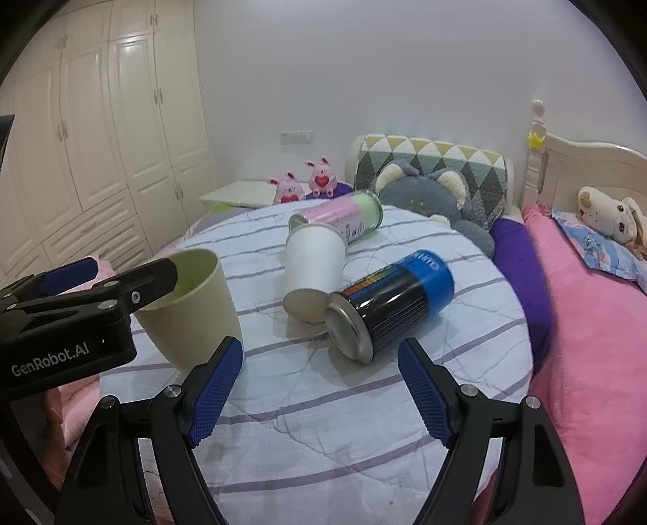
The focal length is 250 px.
Work out how far the white paper cup near [313, 271] is from the camera's viewpoint. (Unit: m) -> roughly 0.226 metres
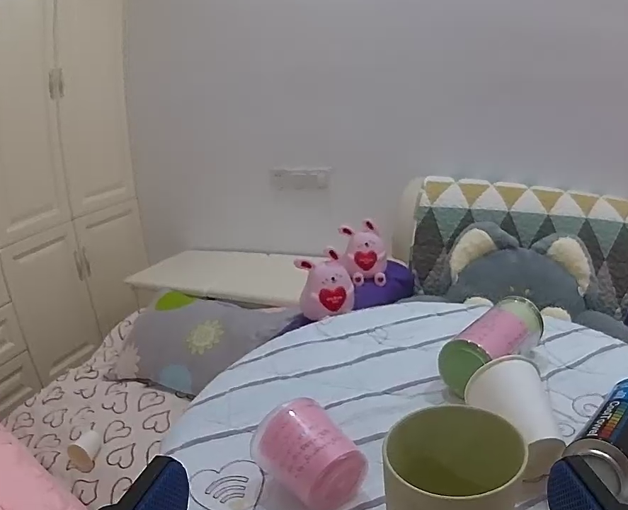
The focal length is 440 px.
Work out how far the pink cup near [311, 453] is from the camera's viewpoint. (Unit: m) -> roughly 0.269 metres
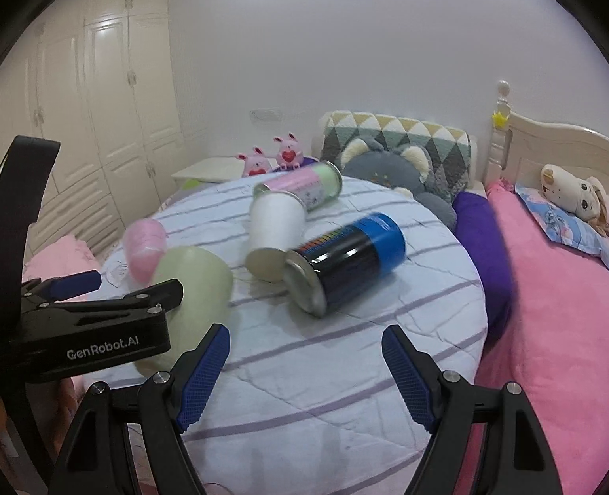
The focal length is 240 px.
Work out how far the spot at pixel [400, 446] is from the camera's viewpoint. (Unit: m) -> roughly 0.109 metres
